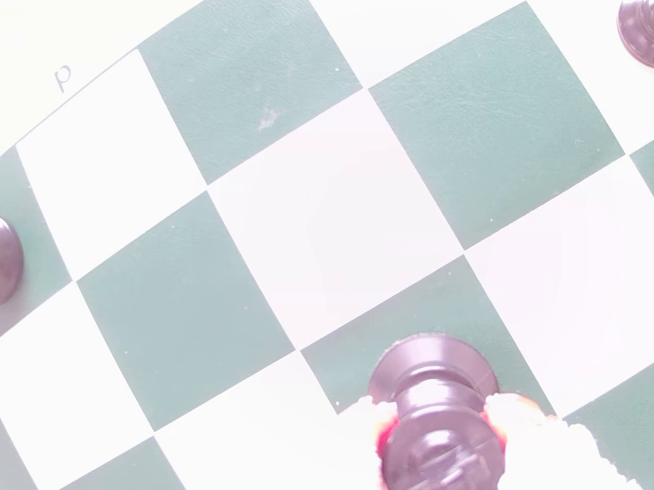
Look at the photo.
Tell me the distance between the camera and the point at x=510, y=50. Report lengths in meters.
0.145m

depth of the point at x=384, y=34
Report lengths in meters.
0.150m

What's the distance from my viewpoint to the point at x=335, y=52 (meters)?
0.152m

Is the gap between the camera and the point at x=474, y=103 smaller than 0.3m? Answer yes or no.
yes

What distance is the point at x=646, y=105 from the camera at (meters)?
0.140m

